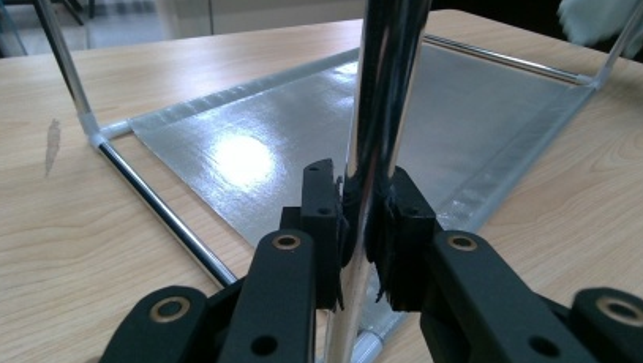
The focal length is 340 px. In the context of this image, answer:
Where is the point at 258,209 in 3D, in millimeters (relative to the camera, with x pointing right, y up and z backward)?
(-42, -18, -226)

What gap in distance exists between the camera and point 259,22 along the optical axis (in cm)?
162.5

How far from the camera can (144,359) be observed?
0.049 metres

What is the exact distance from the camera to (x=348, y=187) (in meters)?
0.087

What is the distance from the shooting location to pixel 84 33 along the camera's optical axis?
2590 mm

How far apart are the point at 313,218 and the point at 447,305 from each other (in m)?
0.034

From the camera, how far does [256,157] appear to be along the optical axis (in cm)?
27.3

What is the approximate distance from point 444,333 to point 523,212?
201 millimetres

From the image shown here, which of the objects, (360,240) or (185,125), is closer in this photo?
(360,240)

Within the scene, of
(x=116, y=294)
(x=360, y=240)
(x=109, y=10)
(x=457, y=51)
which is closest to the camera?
(x=360, y=240)

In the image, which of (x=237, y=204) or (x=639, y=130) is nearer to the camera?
(x=237, y=204)

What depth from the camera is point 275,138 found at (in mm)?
296

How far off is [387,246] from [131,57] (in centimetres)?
46.6

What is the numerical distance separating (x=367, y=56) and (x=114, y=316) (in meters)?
0.170

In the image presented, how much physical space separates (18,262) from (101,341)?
7.8cm

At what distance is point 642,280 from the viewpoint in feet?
0.642

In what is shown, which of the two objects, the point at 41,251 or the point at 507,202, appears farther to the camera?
the point at 507,202

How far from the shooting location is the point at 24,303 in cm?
16.6

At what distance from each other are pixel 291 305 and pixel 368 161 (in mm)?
39

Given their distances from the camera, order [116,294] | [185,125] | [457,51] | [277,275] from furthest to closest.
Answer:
1. [457,51]
2. [185,125]
3. [116,294]
4. [277,275]

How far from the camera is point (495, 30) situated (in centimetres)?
61.1

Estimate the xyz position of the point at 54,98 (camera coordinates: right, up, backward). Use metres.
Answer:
(-0.265, 0.082, -0.336)

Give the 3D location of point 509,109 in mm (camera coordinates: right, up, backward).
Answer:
(197, 75, -361)
